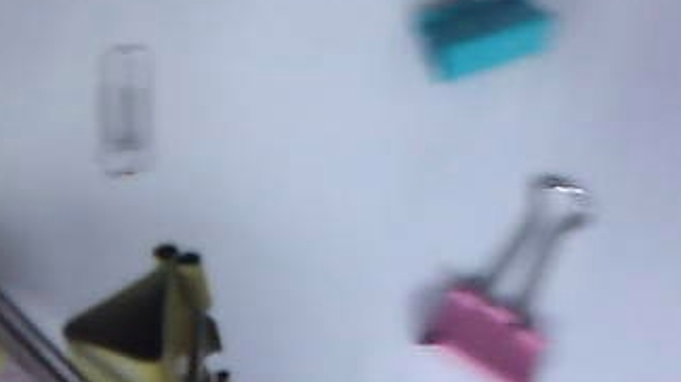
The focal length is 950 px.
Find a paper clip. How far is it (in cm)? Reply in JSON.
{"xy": [122, 101], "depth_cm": 20.9}
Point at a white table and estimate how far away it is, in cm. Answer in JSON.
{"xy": [314, 158], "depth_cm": 21.5}
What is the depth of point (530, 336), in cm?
21.8
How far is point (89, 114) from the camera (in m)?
0.208
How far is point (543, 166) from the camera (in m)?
0.223
